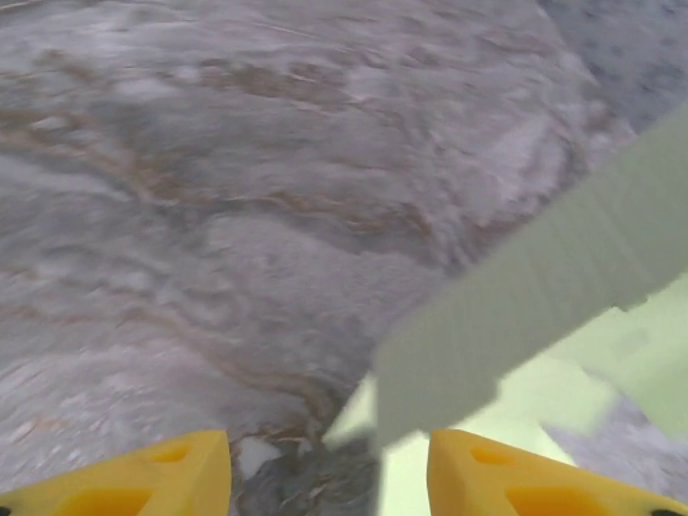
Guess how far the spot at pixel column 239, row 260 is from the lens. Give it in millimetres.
296 mm

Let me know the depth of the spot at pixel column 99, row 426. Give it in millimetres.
227 mm

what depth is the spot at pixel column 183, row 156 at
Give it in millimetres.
305 mm

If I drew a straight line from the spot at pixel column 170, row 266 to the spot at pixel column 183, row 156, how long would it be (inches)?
2.8 in

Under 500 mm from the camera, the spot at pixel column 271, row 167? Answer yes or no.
yes

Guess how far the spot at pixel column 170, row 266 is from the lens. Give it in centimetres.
27.4 cm

